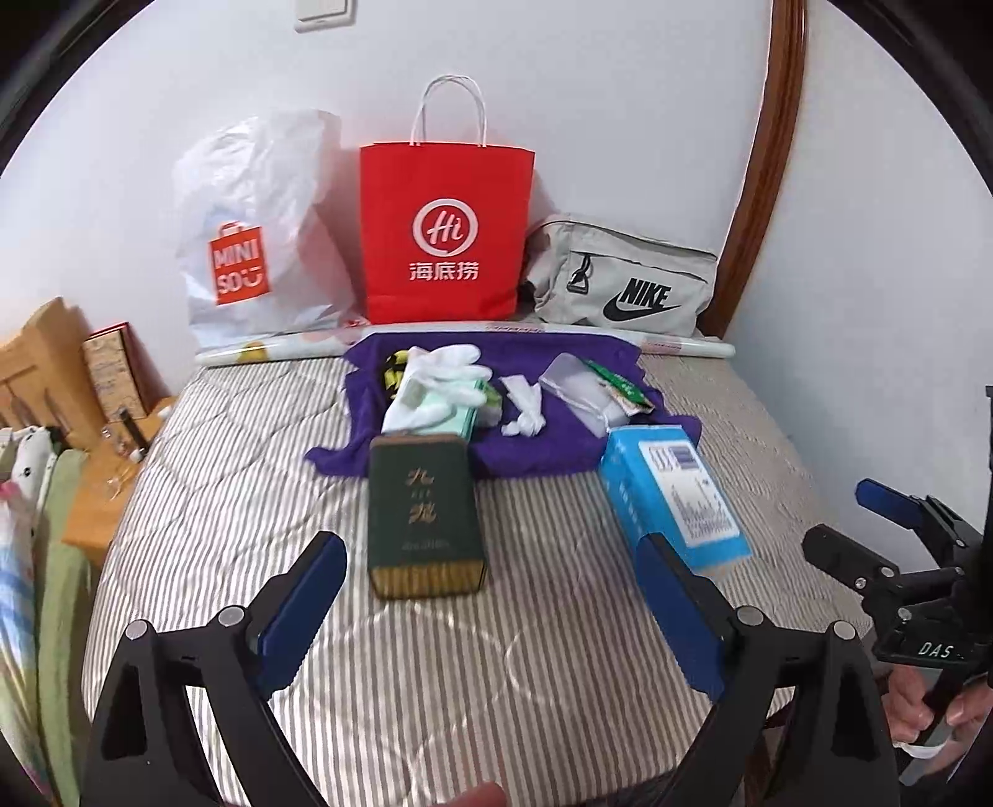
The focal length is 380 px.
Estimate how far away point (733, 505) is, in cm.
36.7
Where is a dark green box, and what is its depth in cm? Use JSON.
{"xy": [426, 516], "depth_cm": 25.5}
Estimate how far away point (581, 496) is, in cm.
36.1
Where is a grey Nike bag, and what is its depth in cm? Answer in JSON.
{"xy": [621, 280], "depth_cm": 52.2}
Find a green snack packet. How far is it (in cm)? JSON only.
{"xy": [615, 392], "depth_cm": 41.7}
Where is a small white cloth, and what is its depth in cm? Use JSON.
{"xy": [527, 409], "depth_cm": 41.2}
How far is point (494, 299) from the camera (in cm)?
54.8
